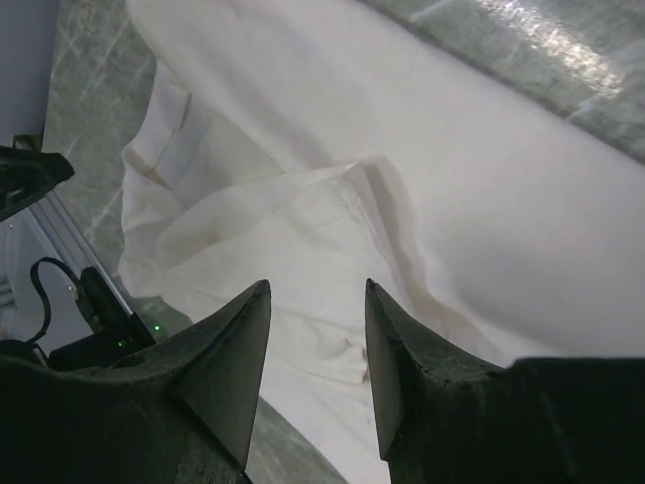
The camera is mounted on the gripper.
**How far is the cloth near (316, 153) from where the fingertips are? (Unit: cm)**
about 10.3 cm

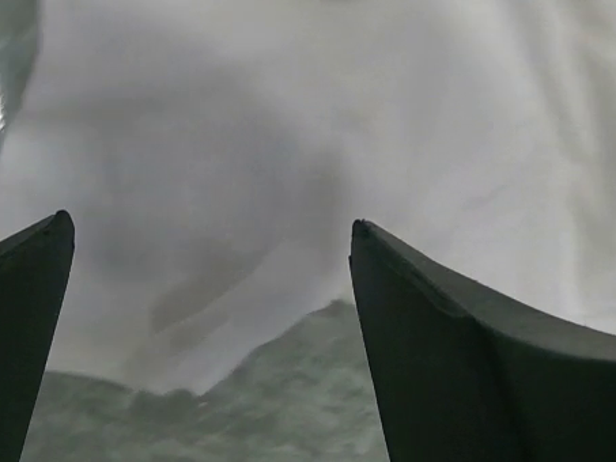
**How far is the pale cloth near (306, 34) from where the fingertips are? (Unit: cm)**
about 9.1 cm

